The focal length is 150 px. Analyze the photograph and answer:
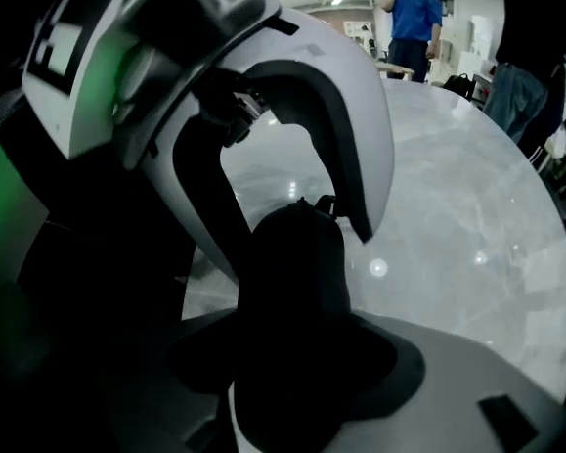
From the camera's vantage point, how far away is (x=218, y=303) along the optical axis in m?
0.131

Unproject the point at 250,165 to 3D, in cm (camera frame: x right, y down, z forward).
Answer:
(-4.9, -9.1, 21.3)

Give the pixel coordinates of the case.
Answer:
(294,277)

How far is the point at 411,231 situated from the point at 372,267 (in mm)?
50

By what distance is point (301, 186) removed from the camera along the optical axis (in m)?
0.164

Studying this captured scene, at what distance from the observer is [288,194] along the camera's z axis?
0.164m

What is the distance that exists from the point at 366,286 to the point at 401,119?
0.885 ft

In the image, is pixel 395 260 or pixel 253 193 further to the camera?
pixel 253 193

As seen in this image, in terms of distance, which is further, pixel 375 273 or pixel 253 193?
pixel 253 193

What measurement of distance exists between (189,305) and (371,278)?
19.0cm

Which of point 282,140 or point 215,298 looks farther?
point 282,140

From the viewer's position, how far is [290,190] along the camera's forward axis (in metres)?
0.165

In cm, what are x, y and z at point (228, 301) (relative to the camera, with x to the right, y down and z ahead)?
(-5.4, 7.2, 12.9)

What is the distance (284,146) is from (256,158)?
0.153 feet

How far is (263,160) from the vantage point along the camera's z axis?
20.9cm

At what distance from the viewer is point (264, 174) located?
19.3 cm

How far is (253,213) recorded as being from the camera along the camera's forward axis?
0.167 m

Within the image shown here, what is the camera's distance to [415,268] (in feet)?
0.292
